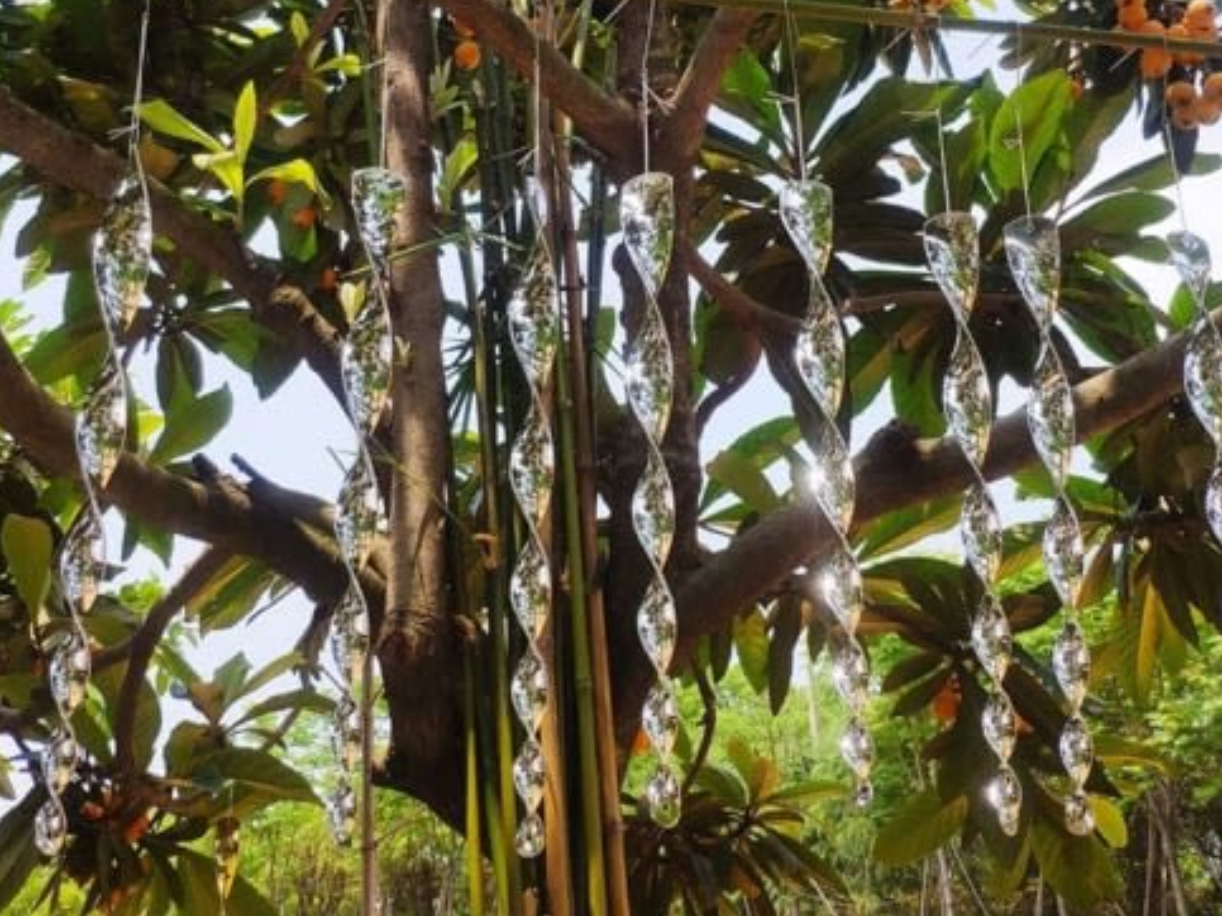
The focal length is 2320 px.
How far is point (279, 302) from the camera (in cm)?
205.1
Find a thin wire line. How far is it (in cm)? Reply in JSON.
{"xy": [142, 41], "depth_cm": 123.4}
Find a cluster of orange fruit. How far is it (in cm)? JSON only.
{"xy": [1185, 67], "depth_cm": 234.5}
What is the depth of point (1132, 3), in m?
2.350
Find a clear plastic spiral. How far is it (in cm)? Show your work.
Pixel: (94, 474)
Opposite edges: (44, 854), (135, 145)
Size in pixels = sqrt((135 - 44)**2 + (854 - 145)**2) = 715 px
True size ~ 37.6 cm
Distance = focal length * true size / size in pixels = 2320 * 37.6 / 715 = 122.0 cm
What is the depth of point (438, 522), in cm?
187.7
